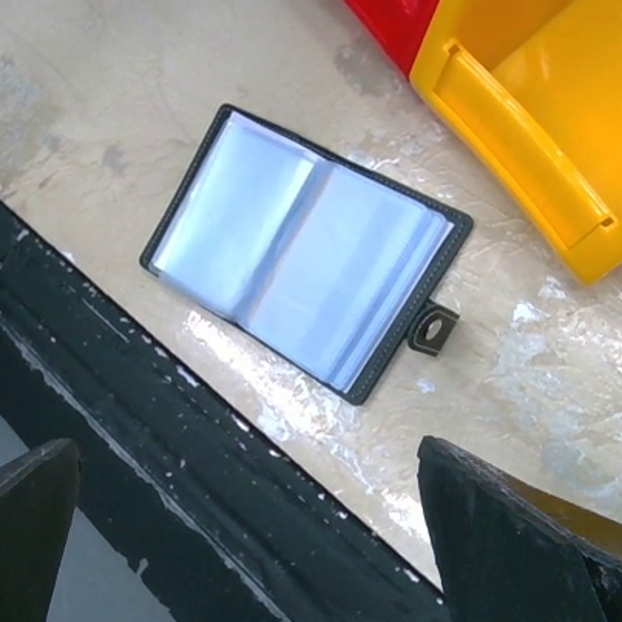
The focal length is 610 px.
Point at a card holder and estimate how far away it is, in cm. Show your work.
Pixel: (290, 240)
Endpoints: (268, 345), (363, 168)
Apparent span = √((363 - 268)² + (345 - 168)²) = 201 px
True span ≈ 9.8 cm
Distance from the camera = focal length × true span / apparent span = 610 × 9.8 / 201 = 29.7 cm
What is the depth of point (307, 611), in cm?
30.2
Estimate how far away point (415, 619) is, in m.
0.279
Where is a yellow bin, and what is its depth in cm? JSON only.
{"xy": [593, 104], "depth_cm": 25.3}
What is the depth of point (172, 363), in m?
0.349
